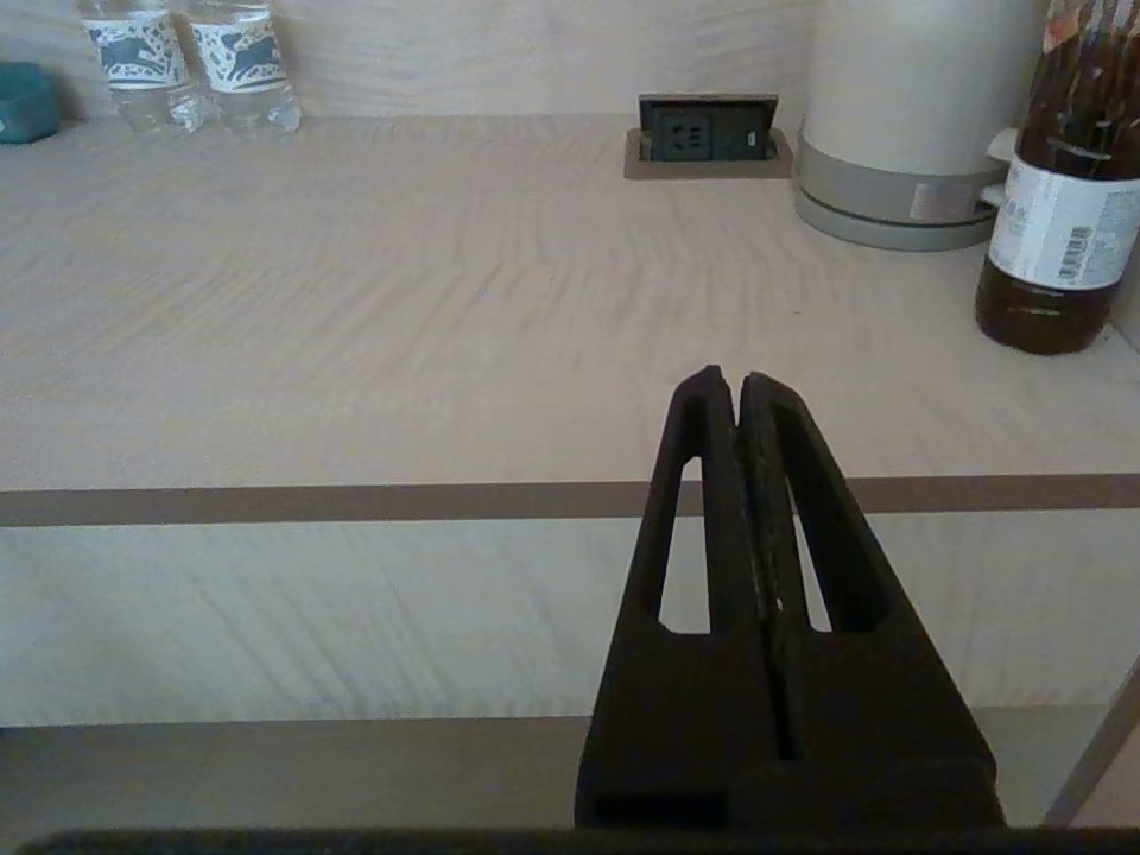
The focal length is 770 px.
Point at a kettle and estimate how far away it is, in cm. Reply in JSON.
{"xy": [916, 118], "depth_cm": 42.8}
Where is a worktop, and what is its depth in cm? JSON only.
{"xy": [393, 310], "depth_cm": 42.3}
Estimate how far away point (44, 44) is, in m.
0.667
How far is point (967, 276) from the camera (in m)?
0.446
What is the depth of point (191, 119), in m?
0.668
